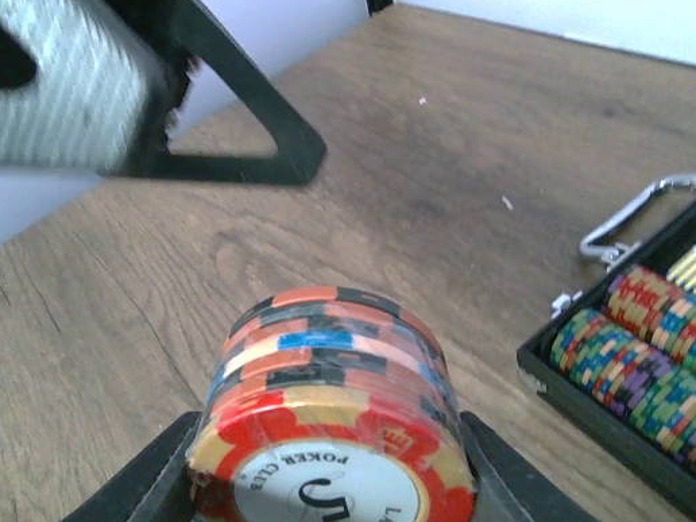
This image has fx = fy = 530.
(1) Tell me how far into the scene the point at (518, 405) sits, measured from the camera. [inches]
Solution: 12.5
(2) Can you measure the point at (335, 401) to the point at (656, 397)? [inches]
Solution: 10.0
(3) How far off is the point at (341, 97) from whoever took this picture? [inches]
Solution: 23.6
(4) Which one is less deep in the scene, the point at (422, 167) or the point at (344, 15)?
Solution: point at (422, 167)
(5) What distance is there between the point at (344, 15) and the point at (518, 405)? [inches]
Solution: 26.0
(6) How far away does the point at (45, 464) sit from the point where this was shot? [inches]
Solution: 14.1
